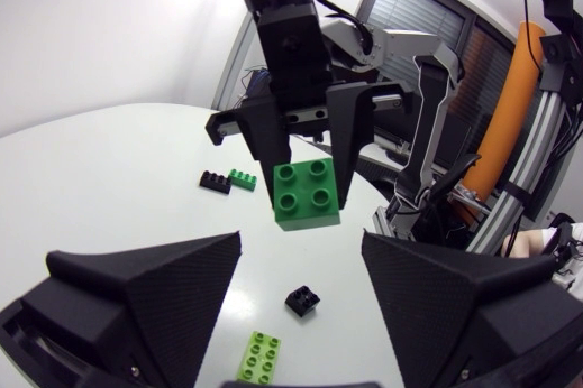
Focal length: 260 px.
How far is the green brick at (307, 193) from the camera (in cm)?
12.6
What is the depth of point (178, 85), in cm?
103.3
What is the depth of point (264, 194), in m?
0.55
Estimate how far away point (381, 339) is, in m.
0.28
